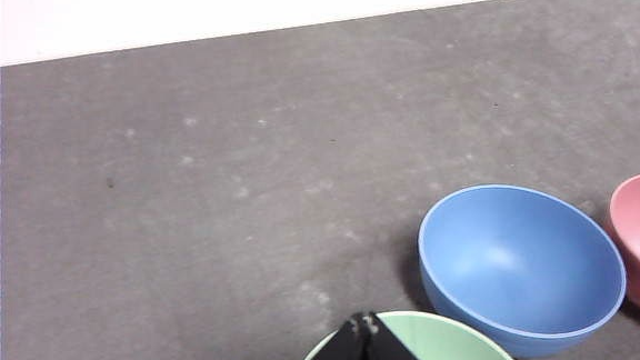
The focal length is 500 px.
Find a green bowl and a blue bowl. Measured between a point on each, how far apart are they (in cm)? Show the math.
Green bowl: at (460, 355), depth ≈ 32.8 cm
Blue bowl: at (517, 265), depth ≈ 44.2 cm
Gap in the image plane ≈ 8.7 cm
Depth gap = 44.2 - 32.8 = 11.4 cm
Distance = √(gap in the image plane² + depth gap²) = √(8.7² + 11.4²) = 14.3 cm
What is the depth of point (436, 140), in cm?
60.1
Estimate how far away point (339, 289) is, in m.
0.436
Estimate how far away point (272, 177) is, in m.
0.537
